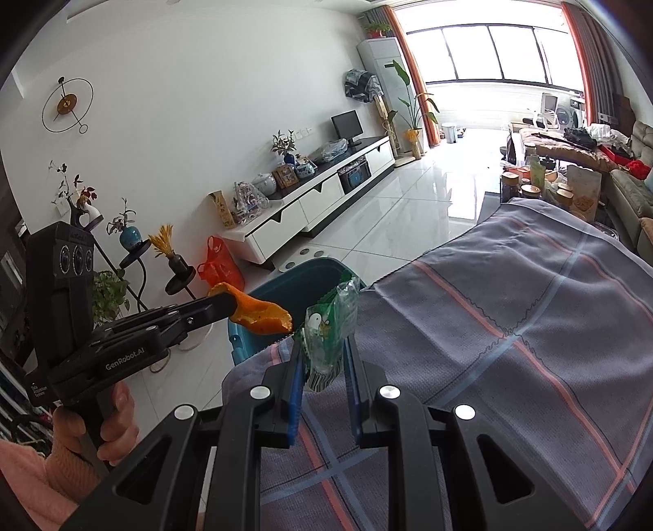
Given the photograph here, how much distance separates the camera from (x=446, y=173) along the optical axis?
218.3cm

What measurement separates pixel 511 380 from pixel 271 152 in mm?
2161

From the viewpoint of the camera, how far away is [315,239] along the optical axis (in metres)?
1.925

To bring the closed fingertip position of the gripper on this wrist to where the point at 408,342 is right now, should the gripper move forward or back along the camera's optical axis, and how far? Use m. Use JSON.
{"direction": "forward", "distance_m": 0.048}

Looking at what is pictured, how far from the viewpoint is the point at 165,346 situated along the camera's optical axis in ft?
0.398

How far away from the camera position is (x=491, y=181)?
1819 millimetres

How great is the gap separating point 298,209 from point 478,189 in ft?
5.126

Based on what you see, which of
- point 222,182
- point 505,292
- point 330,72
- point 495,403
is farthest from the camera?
point 330,72

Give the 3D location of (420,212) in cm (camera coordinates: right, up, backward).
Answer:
(75.1, 53.0, -177.5)

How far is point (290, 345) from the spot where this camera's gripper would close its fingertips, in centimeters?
9.4

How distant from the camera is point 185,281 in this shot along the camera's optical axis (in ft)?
4.608

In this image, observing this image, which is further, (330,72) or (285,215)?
(330,72)

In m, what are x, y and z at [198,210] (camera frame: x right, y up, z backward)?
(-0.875, 0.500, -1.562)

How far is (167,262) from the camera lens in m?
1.445

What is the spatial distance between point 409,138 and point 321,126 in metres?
1.204

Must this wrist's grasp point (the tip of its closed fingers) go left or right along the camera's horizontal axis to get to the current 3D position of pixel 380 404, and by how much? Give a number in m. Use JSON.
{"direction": "right", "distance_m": 0.018}

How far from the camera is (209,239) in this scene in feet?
5.220

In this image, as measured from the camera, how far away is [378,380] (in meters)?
0.089

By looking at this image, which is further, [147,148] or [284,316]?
[147,148]

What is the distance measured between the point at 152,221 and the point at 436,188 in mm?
2295

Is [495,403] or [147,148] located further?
[147,148]

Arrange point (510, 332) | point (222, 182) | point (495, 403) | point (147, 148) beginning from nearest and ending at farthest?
point (495, 403) < point (510, 332) < point (147, 148) < point (222, 182)

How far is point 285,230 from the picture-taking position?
1.746 metres

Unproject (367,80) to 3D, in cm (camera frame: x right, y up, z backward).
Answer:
(52.7, 232.8, -218.1)

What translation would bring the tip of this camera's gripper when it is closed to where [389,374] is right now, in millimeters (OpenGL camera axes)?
(45, -28, -33)

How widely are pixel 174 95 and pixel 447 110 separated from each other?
4160 millimetres

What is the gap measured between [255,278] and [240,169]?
85.1 centimetres
